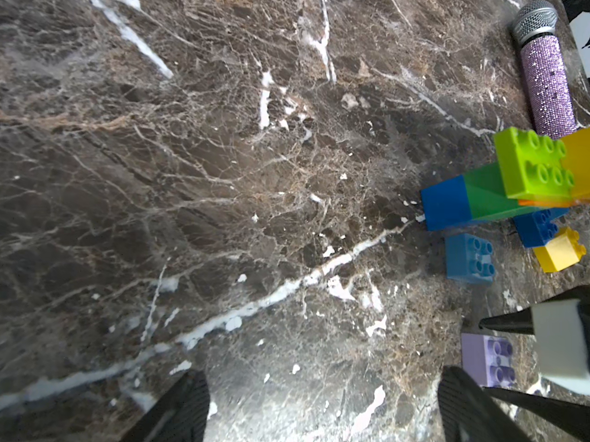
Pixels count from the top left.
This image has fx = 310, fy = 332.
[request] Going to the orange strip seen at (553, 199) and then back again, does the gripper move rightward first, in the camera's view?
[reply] yes
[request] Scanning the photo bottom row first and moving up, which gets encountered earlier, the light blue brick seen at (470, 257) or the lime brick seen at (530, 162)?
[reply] the light blue brick
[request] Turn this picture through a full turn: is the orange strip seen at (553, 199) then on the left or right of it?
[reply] right
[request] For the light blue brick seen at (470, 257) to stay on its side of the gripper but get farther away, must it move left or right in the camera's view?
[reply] right
